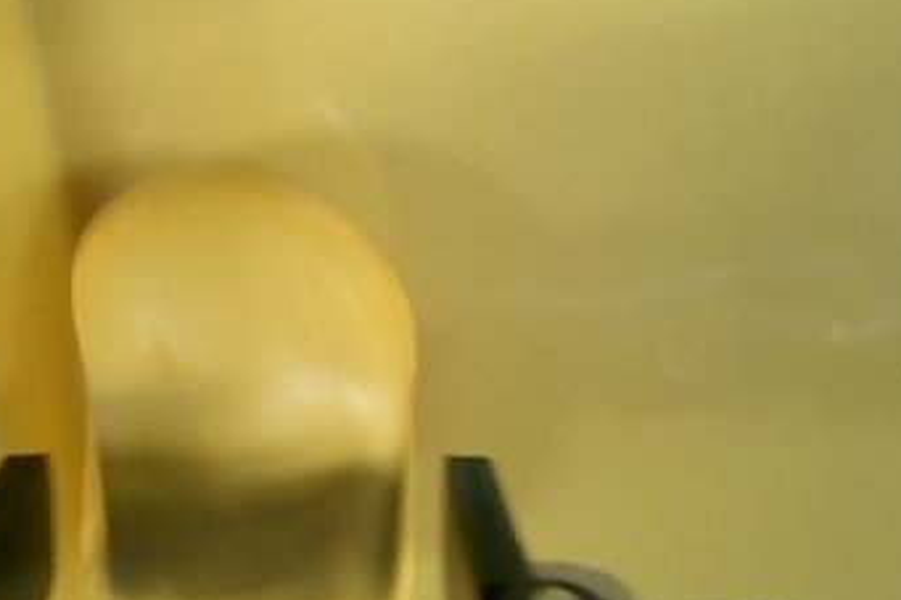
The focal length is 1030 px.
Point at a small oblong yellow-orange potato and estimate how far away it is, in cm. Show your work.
Location: (244, 389)
Opposite edges: (89, 451), (414, 436)
Size in pixels = sqrt((414 - 89)**2 + (451 - 436)**2) = 325 px
Actual size ~ 4.9 cm
Distance from the camera = focal length * actual size / size in pixels = 1030 * 4.9 / 325 = 15.5 cm
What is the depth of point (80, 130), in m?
0.18
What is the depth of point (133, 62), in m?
0.17
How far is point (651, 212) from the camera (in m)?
0.19
